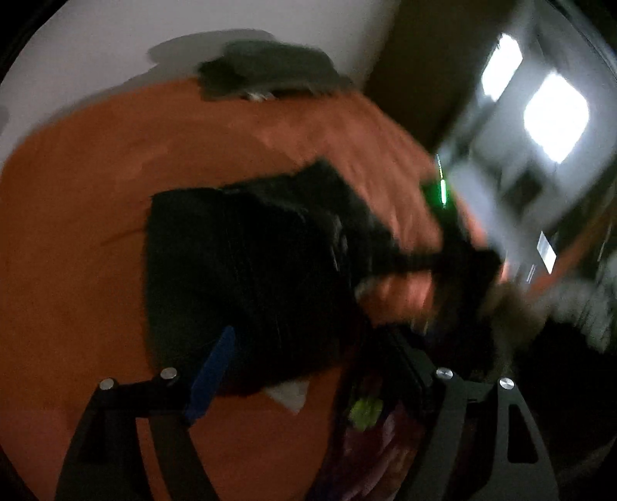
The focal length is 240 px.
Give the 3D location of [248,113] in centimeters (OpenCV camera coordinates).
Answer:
(-15.2, -37.3, 51.4)

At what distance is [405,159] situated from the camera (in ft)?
1.821

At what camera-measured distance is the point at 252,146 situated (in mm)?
447

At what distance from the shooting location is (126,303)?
0.771 feet

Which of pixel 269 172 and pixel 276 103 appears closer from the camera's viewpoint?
pixel 269 172

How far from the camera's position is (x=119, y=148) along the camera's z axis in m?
0.368

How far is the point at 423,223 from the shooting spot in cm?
43.6

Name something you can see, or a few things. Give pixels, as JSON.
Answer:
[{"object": "green light", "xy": [442, 190]}, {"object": "white wall", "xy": [115, 34]}, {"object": "orange bedspread", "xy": [77, 231]}]

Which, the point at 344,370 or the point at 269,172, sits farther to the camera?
the point at 269,172

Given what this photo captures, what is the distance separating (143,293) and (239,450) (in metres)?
0.224

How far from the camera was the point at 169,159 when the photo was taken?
1.271 ft

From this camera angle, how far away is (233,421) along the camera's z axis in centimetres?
20.5

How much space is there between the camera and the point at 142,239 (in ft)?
0.928

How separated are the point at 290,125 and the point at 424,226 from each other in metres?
0.391

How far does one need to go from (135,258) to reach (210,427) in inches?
9.54

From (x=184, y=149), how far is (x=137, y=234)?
230 millimetres

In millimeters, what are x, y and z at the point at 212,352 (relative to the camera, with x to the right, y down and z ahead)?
(-38, 38, 85)
